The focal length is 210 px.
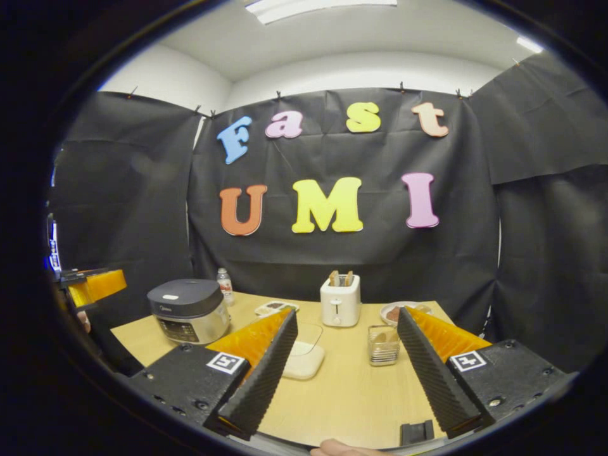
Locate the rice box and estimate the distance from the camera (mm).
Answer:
(304, 358), 422 mm

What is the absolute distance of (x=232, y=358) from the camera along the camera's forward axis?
72 millimetres

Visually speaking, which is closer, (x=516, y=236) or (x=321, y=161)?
(x=516, y=236)

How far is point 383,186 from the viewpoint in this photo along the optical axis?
909 millimetres

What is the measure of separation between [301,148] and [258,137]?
302 millimetres

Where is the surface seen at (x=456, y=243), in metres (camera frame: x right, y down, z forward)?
(0.719, 0.082, 0.758)

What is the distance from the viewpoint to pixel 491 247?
678mm

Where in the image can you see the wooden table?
(347,393)

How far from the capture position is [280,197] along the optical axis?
3.448ft

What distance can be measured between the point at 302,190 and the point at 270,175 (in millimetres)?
206

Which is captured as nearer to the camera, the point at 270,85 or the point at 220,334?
the point at 220,334

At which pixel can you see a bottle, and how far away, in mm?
[225, 285], 822 mm

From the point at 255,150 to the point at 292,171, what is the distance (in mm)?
294

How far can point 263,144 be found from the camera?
1.095m

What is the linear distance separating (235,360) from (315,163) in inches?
41.80

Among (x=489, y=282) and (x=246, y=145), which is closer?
(x=489, y=282)

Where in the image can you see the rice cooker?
(190, 310)

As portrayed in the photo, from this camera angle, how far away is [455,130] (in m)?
0.762

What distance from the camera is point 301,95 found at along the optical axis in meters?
1.088

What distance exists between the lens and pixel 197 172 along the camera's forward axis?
115.0 cm

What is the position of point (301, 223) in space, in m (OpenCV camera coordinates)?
(-0.015, -0.024, 1.028)

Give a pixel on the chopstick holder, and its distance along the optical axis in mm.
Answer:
(383, 345), 388 mm

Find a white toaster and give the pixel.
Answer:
(340, 301)
